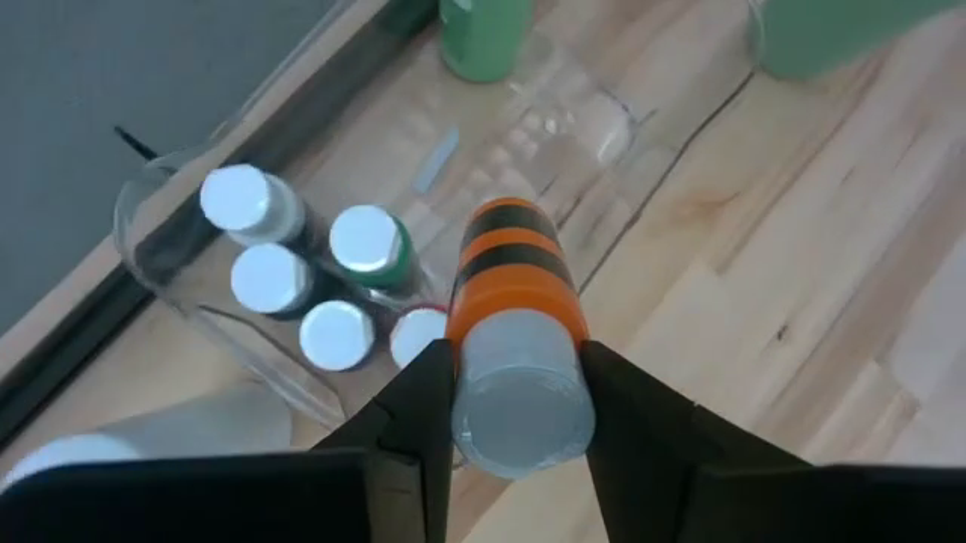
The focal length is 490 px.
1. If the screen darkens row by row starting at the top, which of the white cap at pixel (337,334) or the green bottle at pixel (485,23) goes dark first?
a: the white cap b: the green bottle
b: the green bottle
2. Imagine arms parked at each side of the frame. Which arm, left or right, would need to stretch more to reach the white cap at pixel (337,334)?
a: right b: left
a: right
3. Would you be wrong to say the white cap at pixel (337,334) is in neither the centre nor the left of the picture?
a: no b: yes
b: yes
